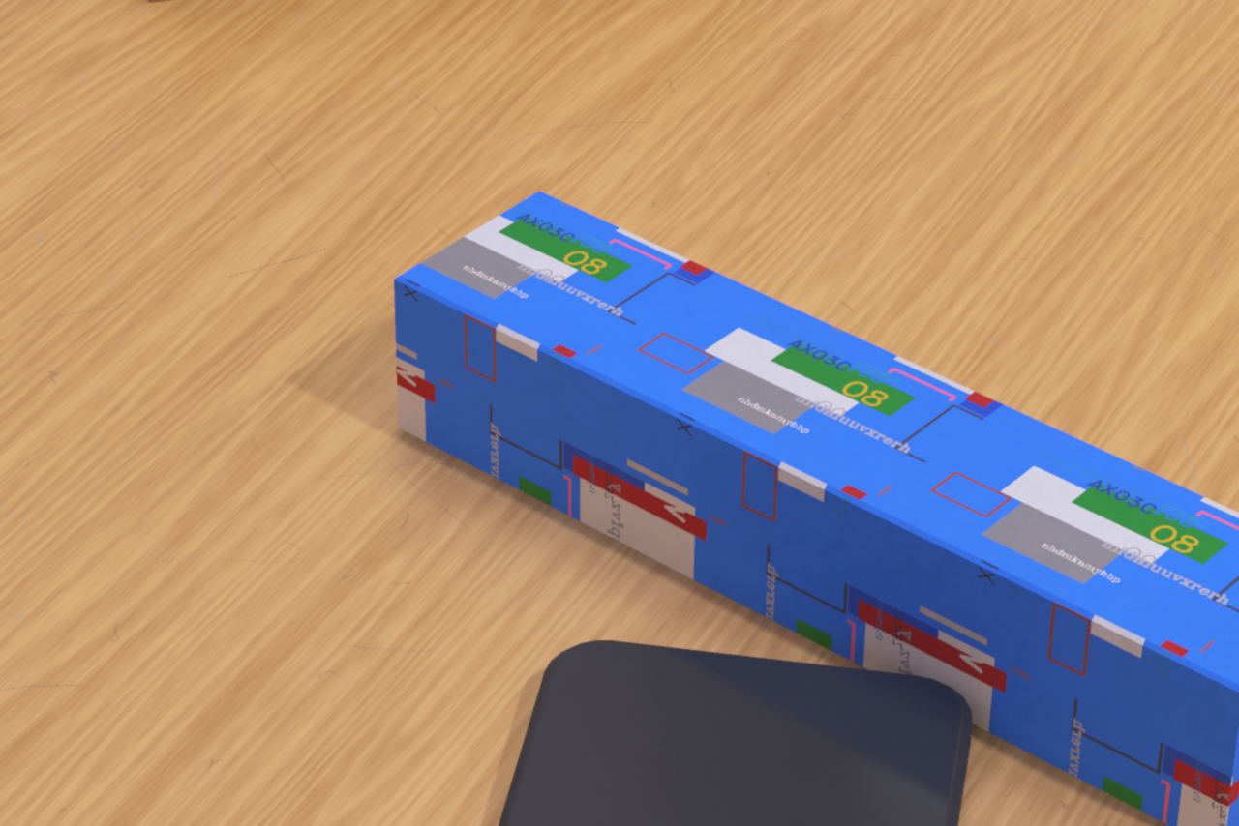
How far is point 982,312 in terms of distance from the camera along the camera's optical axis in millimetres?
792

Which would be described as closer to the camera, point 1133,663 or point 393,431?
point 1133,663

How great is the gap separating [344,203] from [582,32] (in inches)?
3.54

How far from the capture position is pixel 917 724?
2.202 ft

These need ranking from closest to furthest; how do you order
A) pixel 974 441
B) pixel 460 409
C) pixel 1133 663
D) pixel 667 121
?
pixel 1133 663 → pixel 974 441 → pixel 460 409 → pixel 667 121

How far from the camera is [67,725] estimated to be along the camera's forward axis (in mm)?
682

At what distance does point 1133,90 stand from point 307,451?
225 millimetres

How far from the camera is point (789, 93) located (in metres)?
0.864

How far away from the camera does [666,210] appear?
823mm

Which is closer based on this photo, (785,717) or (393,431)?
(785,717)

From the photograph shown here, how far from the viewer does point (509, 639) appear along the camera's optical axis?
70.3 centimetres

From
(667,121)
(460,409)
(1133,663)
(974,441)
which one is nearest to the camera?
(1133,663)

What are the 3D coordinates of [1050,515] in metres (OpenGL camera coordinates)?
(0.075, -0.018, -0.675)

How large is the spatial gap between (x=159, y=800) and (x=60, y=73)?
25.2cm

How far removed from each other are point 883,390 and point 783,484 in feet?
0.101

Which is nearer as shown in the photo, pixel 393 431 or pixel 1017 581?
pixel 1017 581

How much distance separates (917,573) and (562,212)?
0.121 m

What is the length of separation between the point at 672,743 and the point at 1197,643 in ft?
0.302

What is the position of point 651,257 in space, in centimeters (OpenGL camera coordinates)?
(0.6, 3.0, -74.1)

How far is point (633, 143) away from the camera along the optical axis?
2.774 feet

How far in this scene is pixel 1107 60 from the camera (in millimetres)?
877

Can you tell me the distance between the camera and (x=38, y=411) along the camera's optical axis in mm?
760

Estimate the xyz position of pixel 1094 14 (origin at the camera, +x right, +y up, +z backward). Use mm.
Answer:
(110, 92, -894)
